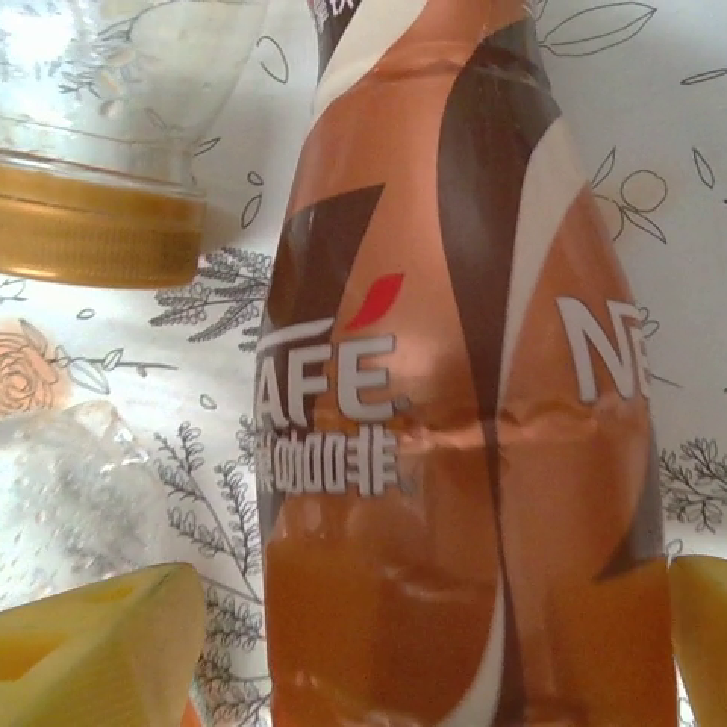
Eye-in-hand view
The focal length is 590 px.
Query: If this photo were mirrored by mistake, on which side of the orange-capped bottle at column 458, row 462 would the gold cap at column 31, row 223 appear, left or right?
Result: Right.
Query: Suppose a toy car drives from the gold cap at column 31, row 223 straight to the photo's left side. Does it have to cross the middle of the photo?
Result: No.
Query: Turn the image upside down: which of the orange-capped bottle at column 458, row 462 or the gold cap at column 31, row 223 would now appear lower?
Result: The gold cap.
